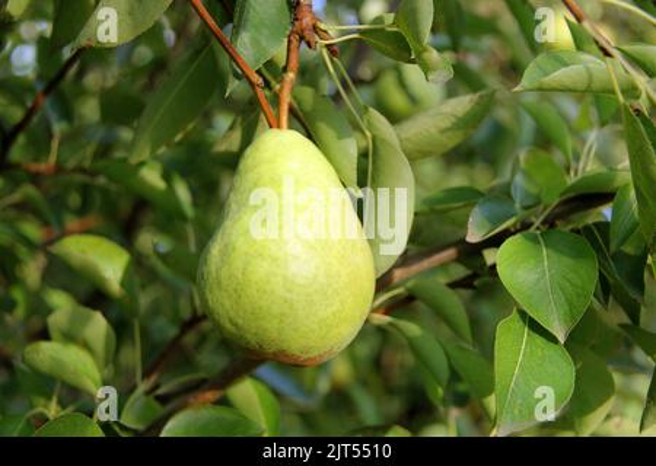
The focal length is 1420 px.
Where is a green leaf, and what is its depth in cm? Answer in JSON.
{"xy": [391, 190], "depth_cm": 63.2}
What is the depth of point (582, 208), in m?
0.704
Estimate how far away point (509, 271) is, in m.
0.618
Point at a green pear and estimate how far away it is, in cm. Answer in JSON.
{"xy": [289, 261], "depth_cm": 57.2}
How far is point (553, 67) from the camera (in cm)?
60.3
